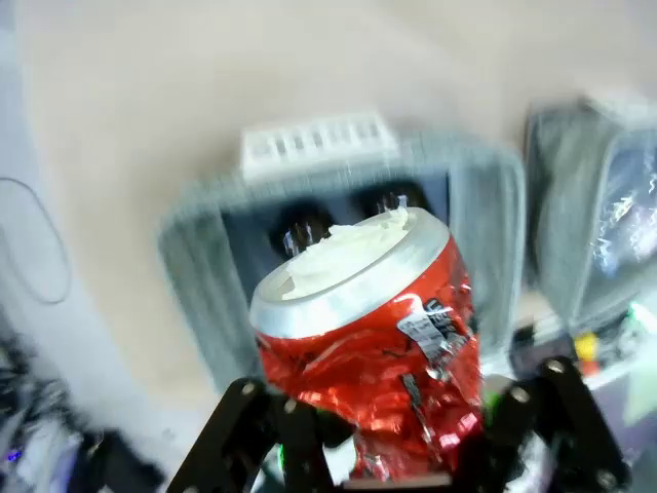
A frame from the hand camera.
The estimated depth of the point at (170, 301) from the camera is 35.0 cm.
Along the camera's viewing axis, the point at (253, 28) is 26.2 cm out.
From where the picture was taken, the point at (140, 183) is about 29.9 cm away.
